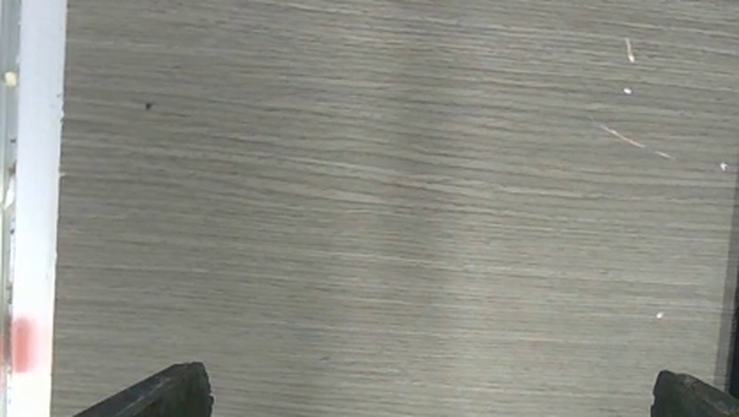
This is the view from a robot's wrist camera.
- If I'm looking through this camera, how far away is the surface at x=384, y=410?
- 13.3 inches
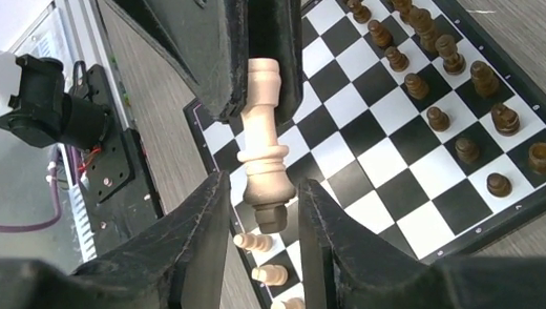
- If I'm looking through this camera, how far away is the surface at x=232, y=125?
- 18.5 inches
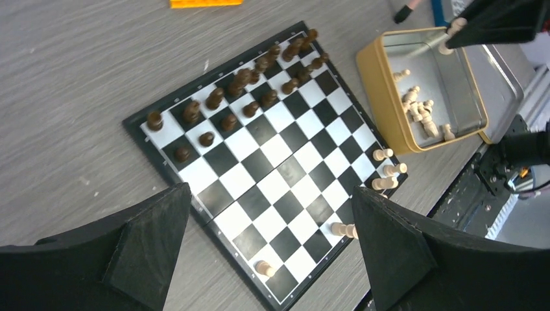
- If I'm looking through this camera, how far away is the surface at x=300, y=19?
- 16.6 inches
